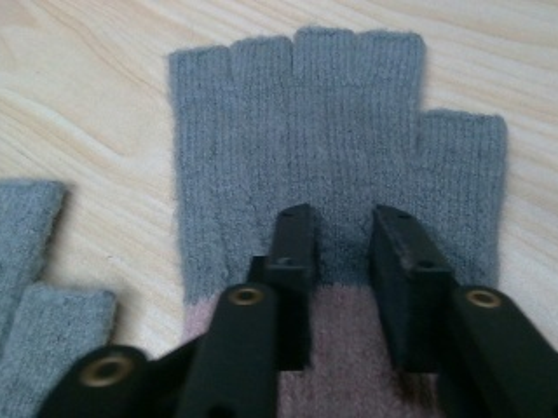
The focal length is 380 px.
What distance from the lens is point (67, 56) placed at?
164 millimetres

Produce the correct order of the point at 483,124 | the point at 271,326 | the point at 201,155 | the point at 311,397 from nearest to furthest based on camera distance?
the point at 271,326
the point at 311,397
the point at 483,124
the point at 201,155

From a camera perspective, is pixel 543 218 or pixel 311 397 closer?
pixel 311 397

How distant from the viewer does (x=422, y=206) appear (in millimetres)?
100

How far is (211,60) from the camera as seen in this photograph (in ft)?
0.472

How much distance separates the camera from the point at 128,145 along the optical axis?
14.3cm

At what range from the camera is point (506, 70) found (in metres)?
0.134

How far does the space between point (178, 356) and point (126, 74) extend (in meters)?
0.129

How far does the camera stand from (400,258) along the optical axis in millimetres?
74

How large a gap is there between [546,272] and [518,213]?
0.019 m

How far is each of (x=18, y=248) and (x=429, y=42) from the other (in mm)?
160

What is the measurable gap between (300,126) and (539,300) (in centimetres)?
8.9

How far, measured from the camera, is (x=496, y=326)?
5.8 cm

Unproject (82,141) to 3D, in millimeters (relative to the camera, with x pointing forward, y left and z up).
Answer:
(146, 73, 25)

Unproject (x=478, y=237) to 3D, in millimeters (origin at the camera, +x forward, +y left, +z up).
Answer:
(97, -53, -8)

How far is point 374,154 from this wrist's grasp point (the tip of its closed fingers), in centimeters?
2.6

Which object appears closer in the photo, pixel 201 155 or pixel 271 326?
pixel 271 326

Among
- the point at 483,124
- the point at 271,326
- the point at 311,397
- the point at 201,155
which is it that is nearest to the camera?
the point at 271,326

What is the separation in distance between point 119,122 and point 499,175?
0.134 m

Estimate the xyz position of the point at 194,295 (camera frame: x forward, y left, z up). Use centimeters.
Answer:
(11.1, 2.4, -2.5)

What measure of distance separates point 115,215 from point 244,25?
9.2 cm

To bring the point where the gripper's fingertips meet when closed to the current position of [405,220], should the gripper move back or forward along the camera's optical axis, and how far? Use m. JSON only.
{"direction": "back", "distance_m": 0.024}

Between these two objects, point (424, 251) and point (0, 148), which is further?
point (0, 148)

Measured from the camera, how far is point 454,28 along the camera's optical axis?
144mm

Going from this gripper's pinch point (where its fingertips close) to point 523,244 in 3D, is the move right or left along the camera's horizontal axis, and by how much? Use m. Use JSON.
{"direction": "right", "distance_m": 0.058}

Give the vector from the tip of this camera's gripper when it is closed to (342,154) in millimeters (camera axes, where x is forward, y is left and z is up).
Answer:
(3, -3, 23)

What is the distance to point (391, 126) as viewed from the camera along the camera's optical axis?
11.9cm
